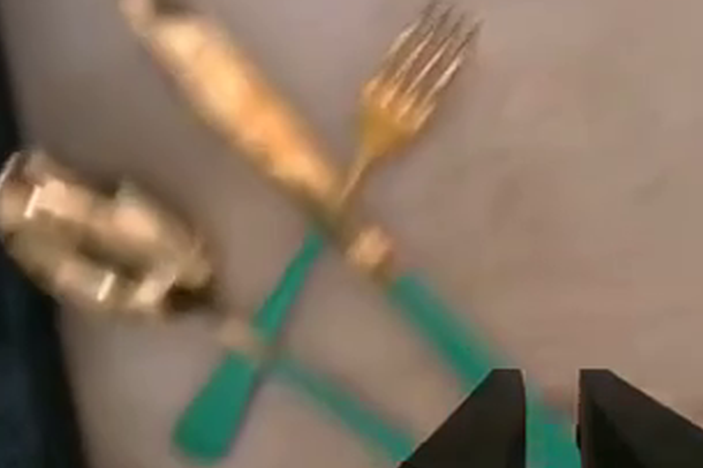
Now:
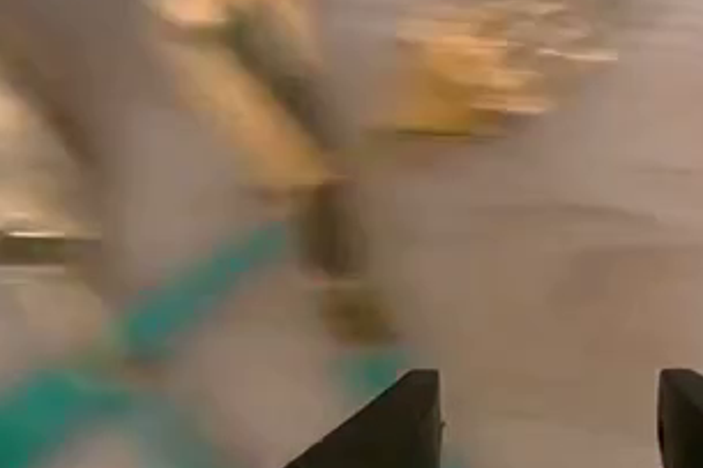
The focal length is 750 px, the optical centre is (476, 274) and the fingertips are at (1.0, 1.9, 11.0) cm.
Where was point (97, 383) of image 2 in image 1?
[252, 362]
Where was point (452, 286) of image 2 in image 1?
[437, 231]
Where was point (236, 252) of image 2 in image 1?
[304, 256]
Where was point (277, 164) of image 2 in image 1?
[310, 199]
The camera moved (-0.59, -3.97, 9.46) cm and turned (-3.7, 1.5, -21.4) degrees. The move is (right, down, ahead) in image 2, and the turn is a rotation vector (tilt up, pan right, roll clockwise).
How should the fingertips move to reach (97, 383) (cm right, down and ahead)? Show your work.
Same point in image 1: (252, 362)
Lens distortion: small
Corrected for the turn = (252, 362) rotated by (3.7, -1.5, 21.4) degrees = (223, 223)
Shift in y = 223 − 383 = -160 px
Pixels from centre = 223 − 274 = -51 px
Depth = (focal length × move down − pixels from centre × move ahead) ÷ shift = (750 × (-3.97) − (-51) × 9.46) ÷ (-160) = (-2977.5 − (-482.46)) ÷ (-160) = -2495.04 ÷ (-160) = 15.6 cm
Right of the camera = (x − centre x) × depth ÷ focal length = (97 − 476) × 15.6 ÷ 750 = -7.9 cm
Down from the camera = (y − centre y) × depth ÷ focal length = (383 − 274) × 15.6 ÷ 750 = 2.3 cm
From the fingertips = (right, down, depth) − fingertips = (-7.9, 2.3, 15.6) − (1.0, 1.9, 11.0) = (-8.9, 0.4, 4.6) cm
Would the fingertips close on that exact spot? no
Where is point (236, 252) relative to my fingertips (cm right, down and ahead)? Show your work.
Same point in image 1: (304, 256)
Lens distortion: small
Corrected for the turn = (304, 256) rotated by (3.7, -1.5, 21.4) degrees = (310, 142)
Shift in y = 142 − 252 = -110 px
Pixels from centre = 142 − 274 = -132 px
Depth = (focal length × move down − pixels from centre × move ahead) ÷ shift = (750 × (-3.97) − (-132) × 9.46) ÷ (-110) = (-2977.5 − (-1248.72)) ÷ (-110) = -1728.78 ÷ (-110) = 15.7 cm
Right of the camera = (x − centre x) × depth ÷ focal length = (236 − 476) × 15.7 ÷ 750 = -5.0 cm
Down from the camera = (y − centre y) × depth ÷ focal length = (252 − 274) × 15.7 ÷ 750 = -0.5 cm
From the fingertips = (right, down, depth) − fingertips = (-5.0, -0.5, 15.7) − (1.0, 1.9, 11.0) = (-6.0, -2.4, 4.7) cm
Would the fingertips close on that exact spot? no
